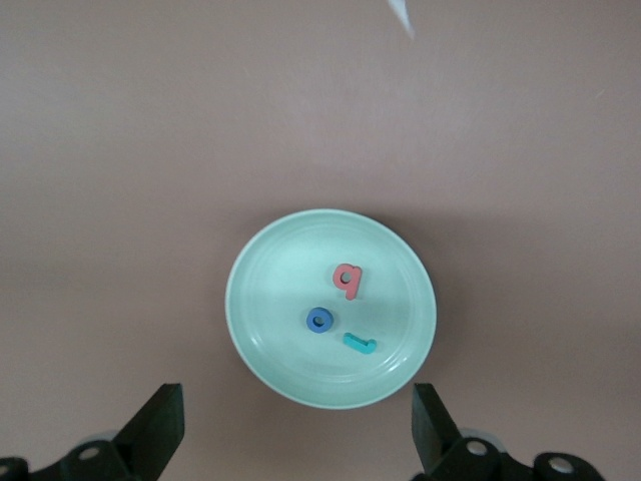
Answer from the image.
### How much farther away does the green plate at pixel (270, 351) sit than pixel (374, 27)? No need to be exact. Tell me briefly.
The green plate at pixel (270, 351) sits 7 centimetres further back.

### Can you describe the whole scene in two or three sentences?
A round, pale mint-green plate sits on a plain brownish surface with three small pieces on it: a reddish-pink one shaped like a 9 or q, a blue ring-shaped one, and a teal one with a hooked end. Two dark gripper fingers reach in from the bottom corners, and a small pale pointed shape shows at the top edge.

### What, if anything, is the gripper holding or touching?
The gripper does not appear to be holding anything; its fingers are apart and empty.

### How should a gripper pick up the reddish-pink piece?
Close the fingertips gently on its opposite sides and lift straight up, taking care not to bump the other pieces.

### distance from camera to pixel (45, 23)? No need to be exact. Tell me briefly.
About 37 centimetres from the camera.

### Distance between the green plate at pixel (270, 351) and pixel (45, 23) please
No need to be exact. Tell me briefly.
Somewhere around 38 centimetres.

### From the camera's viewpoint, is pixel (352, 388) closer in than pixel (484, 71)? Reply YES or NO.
NO

